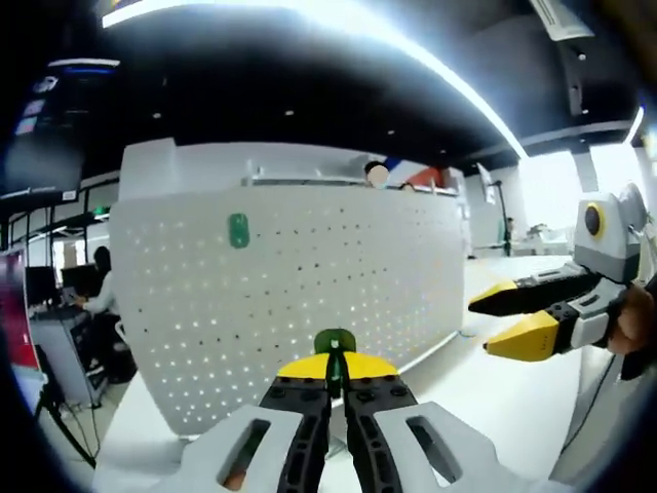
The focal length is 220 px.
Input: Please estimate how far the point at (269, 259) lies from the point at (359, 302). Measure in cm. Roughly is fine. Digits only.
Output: 16
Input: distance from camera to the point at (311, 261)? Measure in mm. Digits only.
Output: 307
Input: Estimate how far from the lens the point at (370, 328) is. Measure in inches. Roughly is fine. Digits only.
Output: 14
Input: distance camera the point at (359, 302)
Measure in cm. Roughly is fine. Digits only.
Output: 34
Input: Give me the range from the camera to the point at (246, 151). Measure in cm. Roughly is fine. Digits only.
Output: 254
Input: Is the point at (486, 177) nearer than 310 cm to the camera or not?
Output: yes
